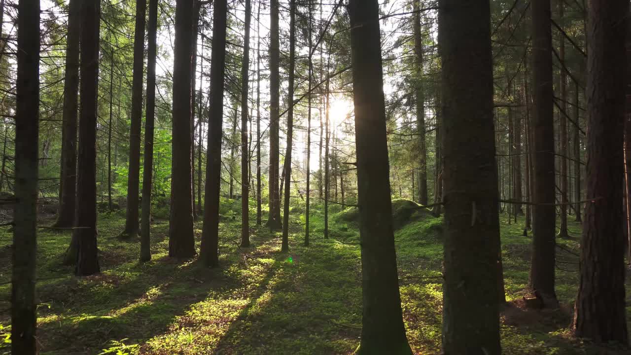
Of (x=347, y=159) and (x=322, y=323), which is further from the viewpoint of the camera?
(x=347, y=159)

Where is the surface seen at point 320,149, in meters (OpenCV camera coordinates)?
(0.25, -1.34, 14.68)

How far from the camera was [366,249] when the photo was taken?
3.43 m

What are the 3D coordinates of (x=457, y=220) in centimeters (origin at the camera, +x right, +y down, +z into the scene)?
(102, 30, 222)

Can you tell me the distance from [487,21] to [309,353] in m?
4.36

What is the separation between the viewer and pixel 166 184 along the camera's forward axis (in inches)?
712

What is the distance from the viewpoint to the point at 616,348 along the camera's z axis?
3783mm

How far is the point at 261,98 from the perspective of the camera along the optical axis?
1753 cm

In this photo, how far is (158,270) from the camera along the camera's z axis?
26.9ft

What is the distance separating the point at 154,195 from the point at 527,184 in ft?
65.1

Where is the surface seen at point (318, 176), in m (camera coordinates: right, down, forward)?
(0.17, -0.07, 16.78)

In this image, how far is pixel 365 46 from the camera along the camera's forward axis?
3.42 metres

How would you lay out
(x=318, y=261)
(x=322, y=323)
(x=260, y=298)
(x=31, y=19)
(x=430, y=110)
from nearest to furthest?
(x=31, y=19)
(x=322, y=323)
(x=260, y=298)
(x=318, y=261)
(x=430, y=110)

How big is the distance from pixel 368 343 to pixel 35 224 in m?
3.73

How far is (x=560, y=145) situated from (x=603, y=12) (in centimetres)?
1390

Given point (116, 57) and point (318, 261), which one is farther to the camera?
point (116, 57)

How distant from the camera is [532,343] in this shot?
4176 mm

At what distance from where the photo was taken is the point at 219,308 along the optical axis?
6.09m

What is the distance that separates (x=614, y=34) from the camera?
3945 millimetres

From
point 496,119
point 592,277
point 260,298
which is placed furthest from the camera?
point 496,119

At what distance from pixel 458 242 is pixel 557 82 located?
47.0 feet

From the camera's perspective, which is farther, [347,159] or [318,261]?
[347,159]

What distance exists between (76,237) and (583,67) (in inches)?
616
